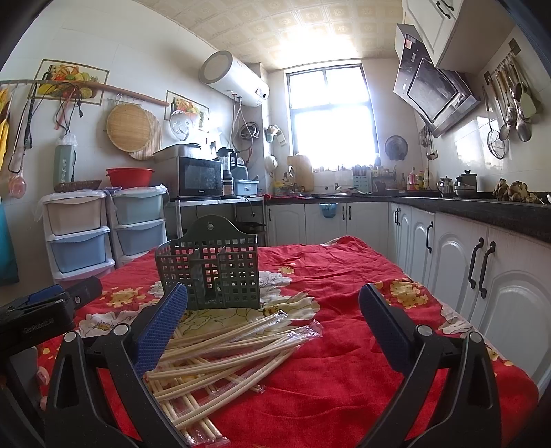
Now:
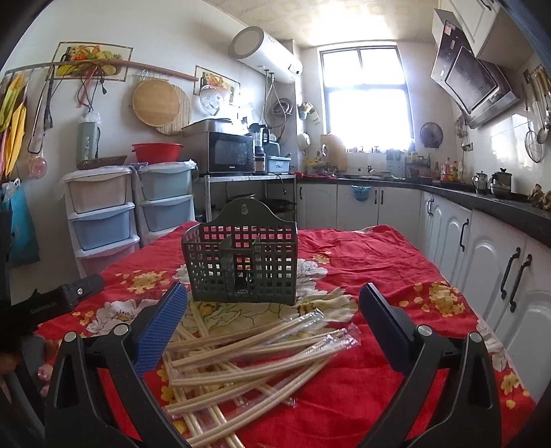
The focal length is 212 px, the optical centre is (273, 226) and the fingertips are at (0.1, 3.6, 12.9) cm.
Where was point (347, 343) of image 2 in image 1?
[309, 336]
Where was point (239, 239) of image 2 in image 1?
[206, 253]
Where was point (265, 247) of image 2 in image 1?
[229, 256]
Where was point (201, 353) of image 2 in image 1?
[174, 350]
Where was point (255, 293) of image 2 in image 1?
[223, 300]
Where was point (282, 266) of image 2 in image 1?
[245, 272]
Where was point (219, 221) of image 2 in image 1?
[188, 236]
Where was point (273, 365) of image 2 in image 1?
[240, 357]
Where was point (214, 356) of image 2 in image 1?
[186, 352]
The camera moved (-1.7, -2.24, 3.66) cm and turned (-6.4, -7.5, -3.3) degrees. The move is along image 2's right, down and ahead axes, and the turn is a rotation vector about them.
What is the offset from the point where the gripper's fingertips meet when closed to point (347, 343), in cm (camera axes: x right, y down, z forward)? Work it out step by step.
Match in image 1: (309, 336)
Lens distortion: too large to triangulate
Depth by eye ~ 21.1 cm
Right of the camera ~ 8.7 cm
Down from the camera ~ 13.7 cm
Offset = (right, down, depth) - fingertips = (8.7, 13.7, 21.1) - (0.1, 3.6, 12.9) = (8.6, 10.1, 8.2) cm
Between the fingers? no
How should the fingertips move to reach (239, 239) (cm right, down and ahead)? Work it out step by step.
Match in image 1: (206, 253)
Lens distortion: too large to triangulate
Depth by eye ~ 37.1 cm
Right of the camera ~ -6.1 cm
Down from the camera ~ 2.2 cm
Offset = (right, down, depth) - fingertips = (-6.1, 2.2, 37.1) - (0.1, 3.6, 12.9) = (-6.2, -1.4, 24.2) cm
Between the fingers? no
